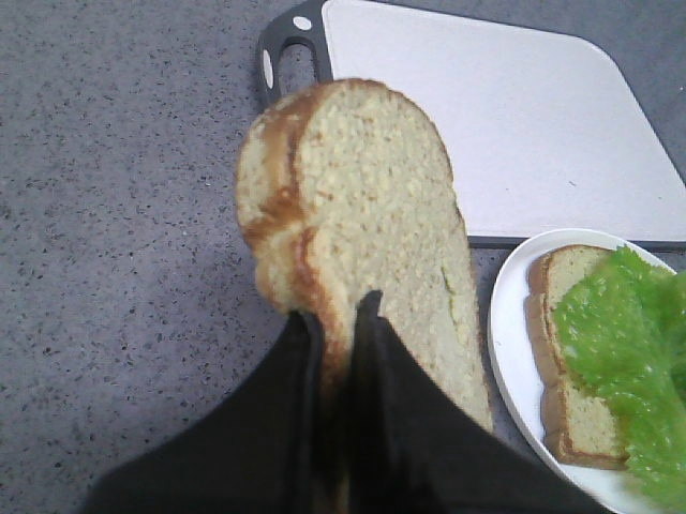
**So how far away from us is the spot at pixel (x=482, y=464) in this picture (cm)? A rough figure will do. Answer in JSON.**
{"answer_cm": 7}

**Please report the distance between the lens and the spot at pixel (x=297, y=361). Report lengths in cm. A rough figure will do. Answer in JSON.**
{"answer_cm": 10}

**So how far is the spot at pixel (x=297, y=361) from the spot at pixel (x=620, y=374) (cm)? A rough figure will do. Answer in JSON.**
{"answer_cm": 27}

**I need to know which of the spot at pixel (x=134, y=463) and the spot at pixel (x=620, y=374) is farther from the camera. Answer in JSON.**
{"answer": "spot at pixel (x=620, y=374)"}

